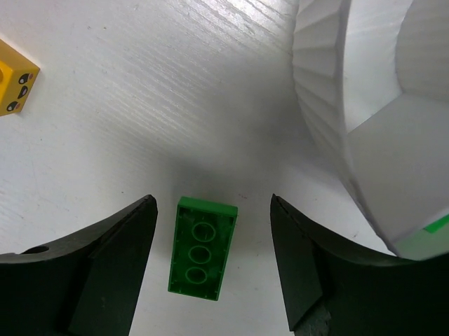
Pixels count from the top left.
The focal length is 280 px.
Operator: Tell me the distance from the camera to the dark green brick seen at column 202, row 248. Measure in mm. Leave out the unit.
Robot: 155
Operator: How far from the camera would you say the point at column 274, row 301 is? Measure in mm. Leave out the unit.
Robot: 206
Operator: is the camera less than 80 mm away from the point at column 141, row 260
Robot: No.
Operator: Is it the point at column 136, row 261 or the round white dish seen at column 351, row 84 that's closer to the camera?
Robot: point at column 136, row 261
Operator: Which one is farther, camera-wise: the point at column 301, row 117 or the point at column 307, row 223?
Robot: point at column 301, row 117
Operator: What's the distance from my viewpoint to the point at column 191, row 121? Measure in mm. Leave out the unit.
Robot: 157
Operator: Give the depth of the point at column 111, row 93 relative to the camera. Measure in mm. Leave out the unit.
Robot: 155
